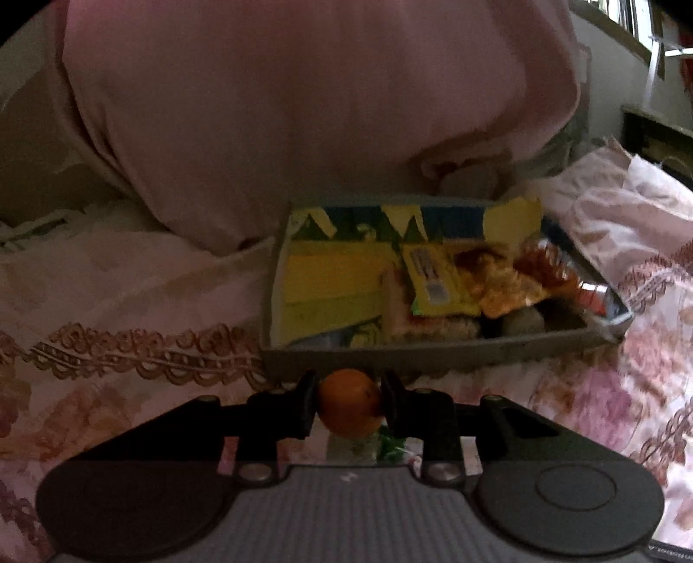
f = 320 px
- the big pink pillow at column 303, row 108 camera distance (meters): 0.429
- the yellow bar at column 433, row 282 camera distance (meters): 0.264
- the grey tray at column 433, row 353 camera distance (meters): 0.220
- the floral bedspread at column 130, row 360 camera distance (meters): 0.217
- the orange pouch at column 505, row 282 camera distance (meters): 0.254
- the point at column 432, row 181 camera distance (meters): 0.559
